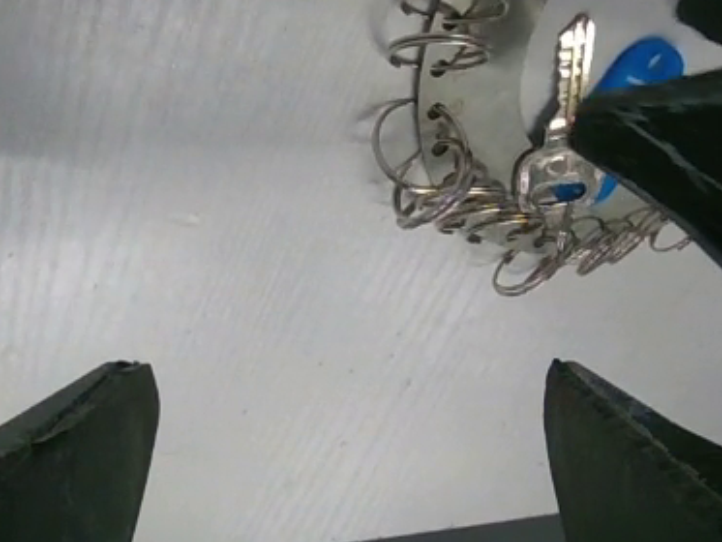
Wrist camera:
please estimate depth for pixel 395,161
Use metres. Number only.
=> 0.210
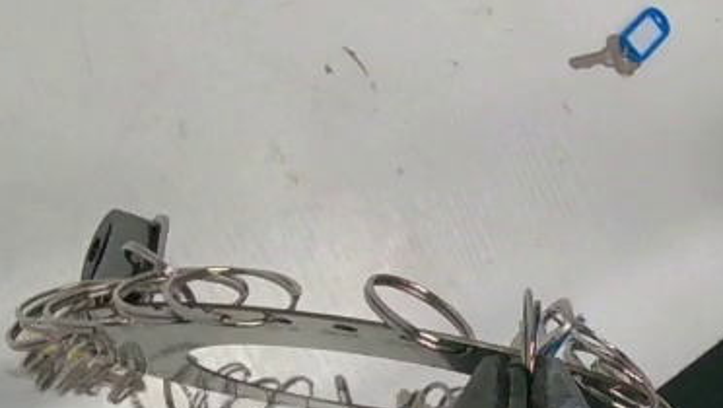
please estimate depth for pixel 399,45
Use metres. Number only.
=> 0.447
